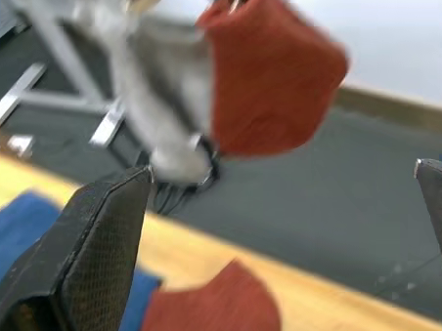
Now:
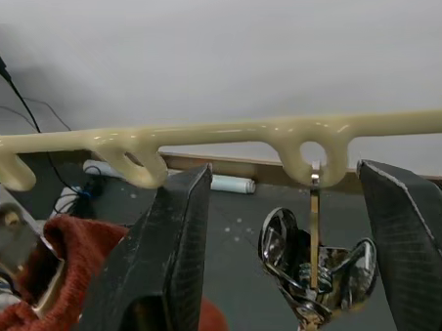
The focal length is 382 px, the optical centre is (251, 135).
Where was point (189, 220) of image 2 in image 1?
on the gripper
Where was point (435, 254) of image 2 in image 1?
on the gripper
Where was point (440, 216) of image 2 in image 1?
on the gripper
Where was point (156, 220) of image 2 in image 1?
on the gripper
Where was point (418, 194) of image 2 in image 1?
on the gripper
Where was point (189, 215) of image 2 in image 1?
on the gripper
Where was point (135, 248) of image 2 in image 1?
on the gripper
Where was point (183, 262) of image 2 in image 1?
on the gripper
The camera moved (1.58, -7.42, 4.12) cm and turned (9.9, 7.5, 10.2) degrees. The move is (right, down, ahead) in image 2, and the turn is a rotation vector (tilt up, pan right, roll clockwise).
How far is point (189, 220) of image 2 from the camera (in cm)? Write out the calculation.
Match in image 1: it moves with the camera, so can't triangulate
Depth ≈ 7.6 cm
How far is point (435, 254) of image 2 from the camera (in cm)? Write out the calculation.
Match in image 1: it moves with the camera, so can't triangulate
Depth ≈ 6.4 cm
